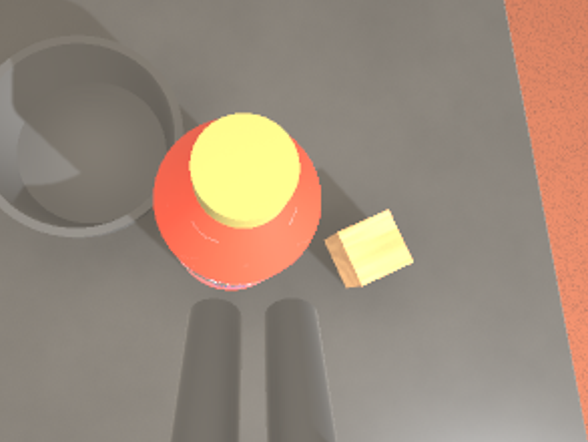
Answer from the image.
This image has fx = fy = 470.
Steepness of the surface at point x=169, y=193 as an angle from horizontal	56°
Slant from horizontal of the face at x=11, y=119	70°
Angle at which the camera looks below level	76°
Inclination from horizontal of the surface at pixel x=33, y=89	71°
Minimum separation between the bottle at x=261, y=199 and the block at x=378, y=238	0.8 inches
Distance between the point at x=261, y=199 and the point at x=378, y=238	4.7 inches
